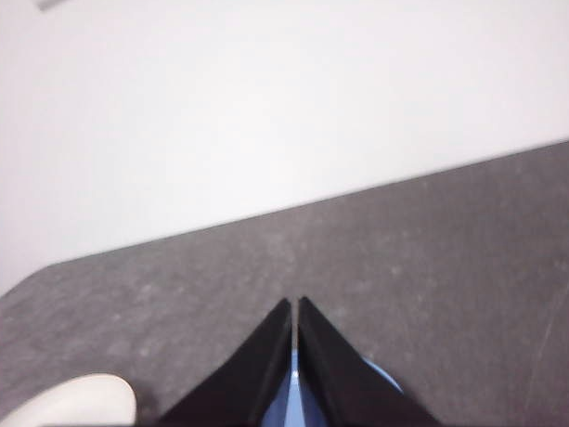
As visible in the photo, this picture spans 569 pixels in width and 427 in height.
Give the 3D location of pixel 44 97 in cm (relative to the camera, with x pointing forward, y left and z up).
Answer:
(78.2, 44.3, 21.3)

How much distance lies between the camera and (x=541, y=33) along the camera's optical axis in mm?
604

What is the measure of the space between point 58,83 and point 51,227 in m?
0.320

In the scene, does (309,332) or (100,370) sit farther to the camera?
(100,370)

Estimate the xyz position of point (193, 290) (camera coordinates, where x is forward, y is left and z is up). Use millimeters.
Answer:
(640, 138, -117)

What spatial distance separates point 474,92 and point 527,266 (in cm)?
33.9

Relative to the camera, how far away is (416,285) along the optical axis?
0.463 metres

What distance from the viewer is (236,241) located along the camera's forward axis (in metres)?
0.750

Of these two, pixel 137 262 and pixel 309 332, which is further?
pixel 137 262

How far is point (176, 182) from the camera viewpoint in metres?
0.816

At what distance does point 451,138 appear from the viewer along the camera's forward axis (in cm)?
69.3

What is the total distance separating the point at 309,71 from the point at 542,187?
385mm

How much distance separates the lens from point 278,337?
0.316 feet

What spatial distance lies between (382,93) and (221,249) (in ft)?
1.250

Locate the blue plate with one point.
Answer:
(290, 398)

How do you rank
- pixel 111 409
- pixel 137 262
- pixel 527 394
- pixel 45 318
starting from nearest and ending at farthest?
pixel 527 394, pixel 111 409, pixel 45 318, pixel 137 262

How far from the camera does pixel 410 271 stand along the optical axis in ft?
1.609

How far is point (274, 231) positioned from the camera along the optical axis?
0.736 metres
